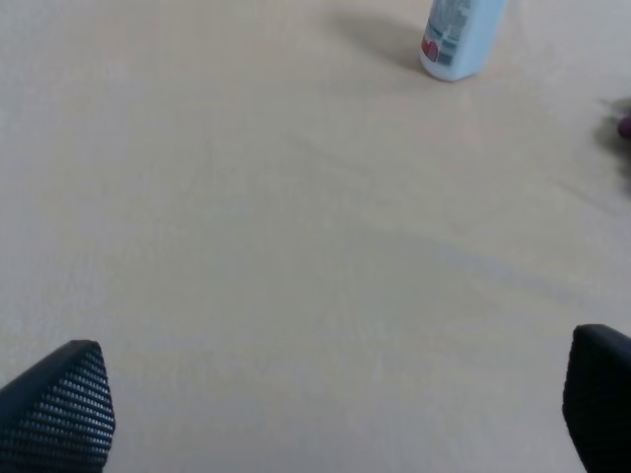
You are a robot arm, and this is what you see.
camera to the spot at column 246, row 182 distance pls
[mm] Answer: 453
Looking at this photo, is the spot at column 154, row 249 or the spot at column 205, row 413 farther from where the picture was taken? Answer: spot at column 154, row 249
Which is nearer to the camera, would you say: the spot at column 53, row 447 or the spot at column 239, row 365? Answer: spot at column 53, row 447
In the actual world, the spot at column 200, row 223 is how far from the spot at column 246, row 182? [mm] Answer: 49
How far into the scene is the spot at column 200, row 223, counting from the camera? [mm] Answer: 431
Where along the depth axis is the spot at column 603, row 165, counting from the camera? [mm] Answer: 487
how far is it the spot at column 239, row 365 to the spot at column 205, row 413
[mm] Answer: 35
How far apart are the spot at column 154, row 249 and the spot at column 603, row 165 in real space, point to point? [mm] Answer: 356
